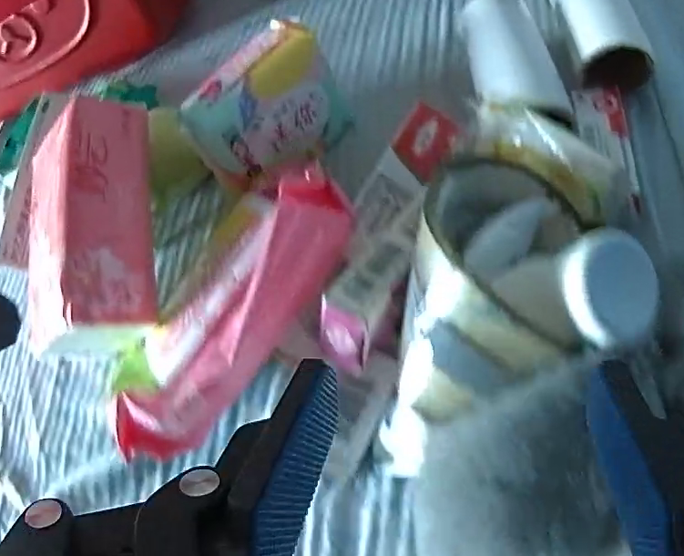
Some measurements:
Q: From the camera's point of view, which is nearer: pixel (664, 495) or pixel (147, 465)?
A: pixel (664, 495)
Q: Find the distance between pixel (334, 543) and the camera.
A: 22.1cm
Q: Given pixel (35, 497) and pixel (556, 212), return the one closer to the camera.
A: pixel (556, 212)
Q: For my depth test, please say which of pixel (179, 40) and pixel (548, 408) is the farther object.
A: pixel (179, 40)
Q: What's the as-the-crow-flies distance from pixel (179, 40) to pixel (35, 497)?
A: 37.5cm
